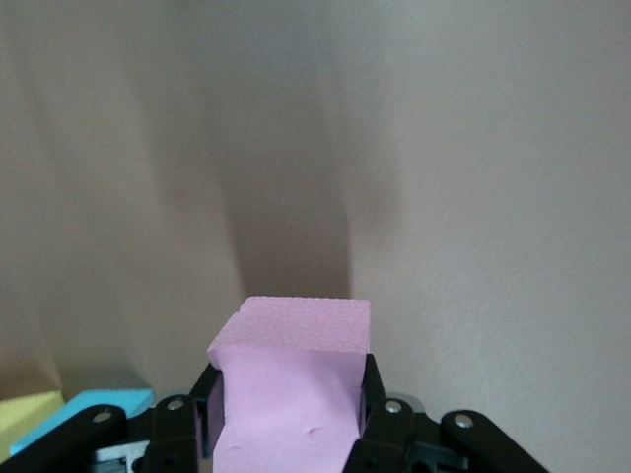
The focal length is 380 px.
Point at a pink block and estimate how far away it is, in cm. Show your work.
Position in the image: (290, 354)
Opposite edges: (225, 384), (360, 384)
Size in pixels = 360 - 225 = 135 px
True size ≈ 4.8 cm
Depth = focal length · true size / size in pixels = 380 · 4.8 / 135 = 13.5 cm
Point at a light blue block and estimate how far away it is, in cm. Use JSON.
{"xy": [134, 401], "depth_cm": 25.9}
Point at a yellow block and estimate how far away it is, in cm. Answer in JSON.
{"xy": [23, 413], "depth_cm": 26.3}
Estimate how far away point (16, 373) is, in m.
0.287
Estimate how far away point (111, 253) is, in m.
0.256
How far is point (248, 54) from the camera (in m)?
0.220
